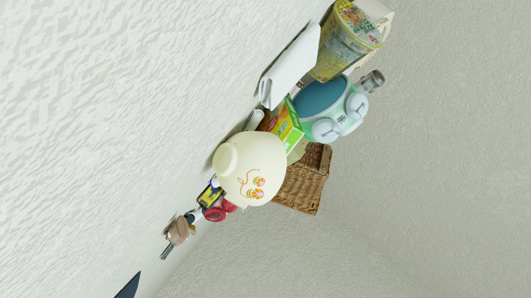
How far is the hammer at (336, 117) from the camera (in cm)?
90.4
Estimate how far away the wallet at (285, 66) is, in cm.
52.0
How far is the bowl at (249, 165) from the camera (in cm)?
57.0
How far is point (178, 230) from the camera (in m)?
0.67
